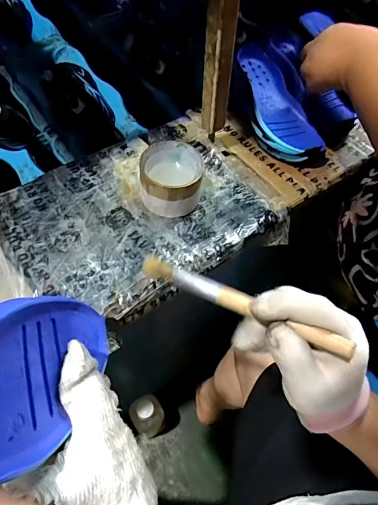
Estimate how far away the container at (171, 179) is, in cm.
47.0
